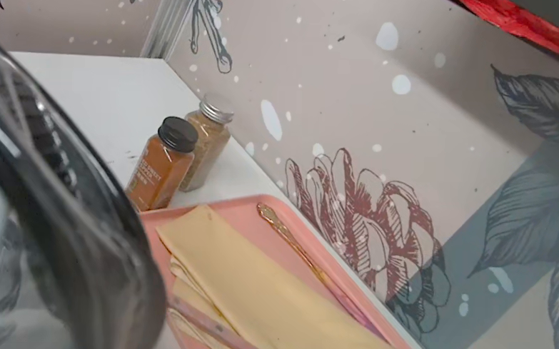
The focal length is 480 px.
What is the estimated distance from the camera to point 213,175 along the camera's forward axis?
0.676 m

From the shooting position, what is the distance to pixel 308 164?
765 millimetres

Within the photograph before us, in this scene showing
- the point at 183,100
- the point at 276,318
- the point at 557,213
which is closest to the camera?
the point at 276,318

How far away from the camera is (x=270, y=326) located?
1.695 feet

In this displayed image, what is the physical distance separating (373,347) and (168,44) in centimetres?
59.3

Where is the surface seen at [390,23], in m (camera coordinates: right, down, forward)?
(0.134, -0.185, 0.678)

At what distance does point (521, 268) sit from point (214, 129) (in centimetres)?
36.2

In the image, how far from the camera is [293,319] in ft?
1.782

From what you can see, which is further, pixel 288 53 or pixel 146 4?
pixel 146 4

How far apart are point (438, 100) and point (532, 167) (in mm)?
114

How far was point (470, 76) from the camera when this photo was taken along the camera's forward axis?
0.641 meters

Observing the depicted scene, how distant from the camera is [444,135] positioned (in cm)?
66.2

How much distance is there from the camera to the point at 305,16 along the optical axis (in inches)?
29.13

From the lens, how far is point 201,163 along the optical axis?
0.592m

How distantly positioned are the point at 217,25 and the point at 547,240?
527 mm

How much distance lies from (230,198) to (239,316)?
6.65 inches

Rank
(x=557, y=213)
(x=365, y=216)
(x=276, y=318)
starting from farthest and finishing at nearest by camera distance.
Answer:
(x=365, y=216)
(x=557, y=213)
(x=276, y=318)

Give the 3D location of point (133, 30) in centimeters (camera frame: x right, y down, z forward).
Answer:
(-26.8, -25.0, 84.1)

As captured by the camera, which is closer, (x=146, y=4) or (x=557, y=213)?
(x=557, y=213)

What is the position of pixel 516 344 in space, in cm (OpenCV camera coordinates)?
(24.3, 16.9, 64.8)

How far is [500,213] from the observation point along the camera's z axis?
2.103ft

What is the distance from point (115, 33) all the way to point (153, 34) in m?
0.083
